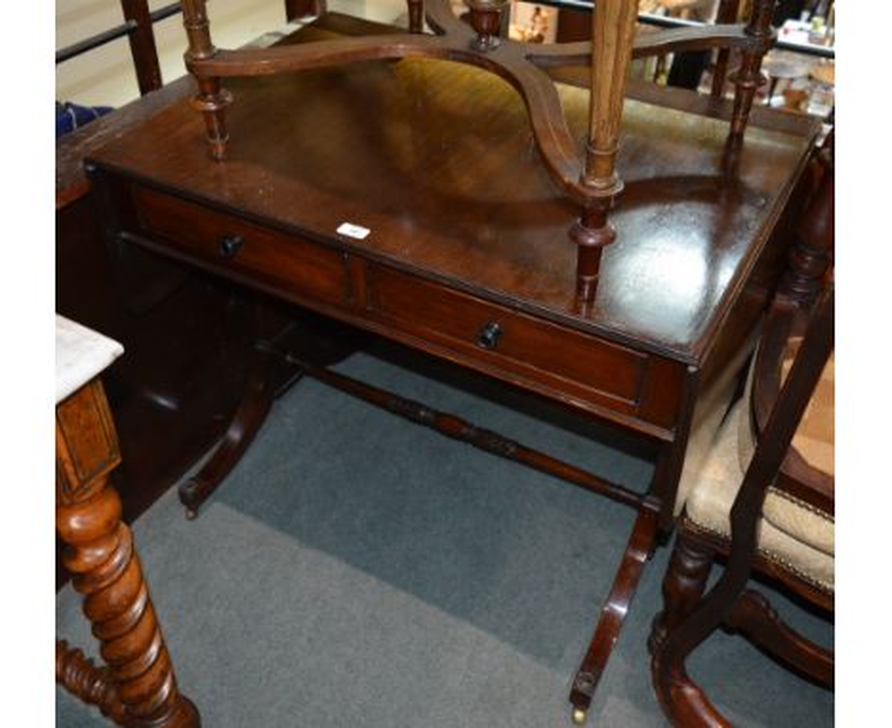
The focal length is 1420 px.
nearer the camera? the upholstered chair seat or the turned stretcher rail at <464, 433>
The upholstered chair seat, it seems.
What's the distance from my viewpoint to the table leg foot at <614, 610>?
I'd estimate 2.21 m.
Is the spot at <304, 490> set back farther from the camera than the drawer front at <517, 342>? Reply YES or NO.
YES
